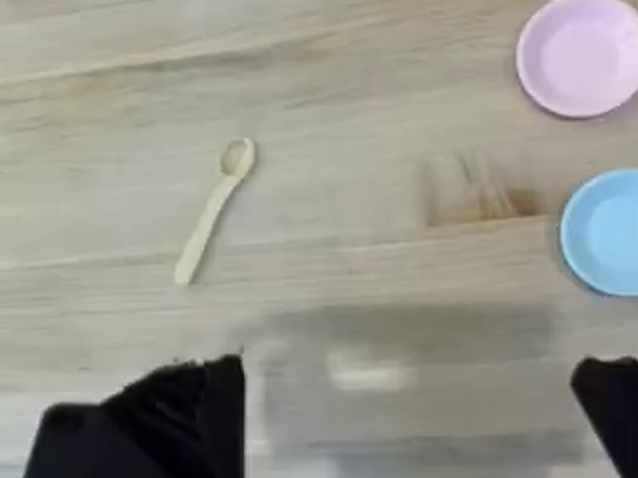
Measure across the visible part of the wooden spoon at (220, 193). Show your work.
True size ≈ 11.2 cm
Edges: (176, 283), (249, 138)
Apparent size = √((249 − 176)² + (283 − 138)²) = 162 px
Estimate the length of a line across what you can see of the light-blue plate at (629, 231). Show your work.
True size ≈ 7.9 cm
Edges: (629, 169), (629, 297)
Apparent size = 297 − 169 = 128 px
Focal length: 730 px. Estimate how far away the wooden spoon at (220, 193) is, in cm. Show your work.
Depth = focal length × true size / apparent size = 730 × 11.2 / 162 = 50.5 cm
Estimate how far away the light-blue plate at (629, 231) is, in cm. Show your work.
Depth = focal length × true size / apparent size = 730 × 7.9 / 128 = 45.1 cm
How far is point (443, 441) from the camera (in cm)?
47.0
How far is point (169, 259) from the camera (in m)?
0.509
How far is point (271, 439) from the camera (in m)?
0.489
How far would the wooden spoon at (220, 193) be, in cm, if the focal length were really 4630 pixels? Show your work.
Depth = focal length × true size / apparent size = 4630 × 11.2 / 162 = 320.1 cm
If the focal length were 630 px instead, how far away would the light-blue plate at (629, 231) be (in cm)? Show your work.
Depth = focal length × true size / apparent size = 630 × 7.9 / 128 = 38.9 cm
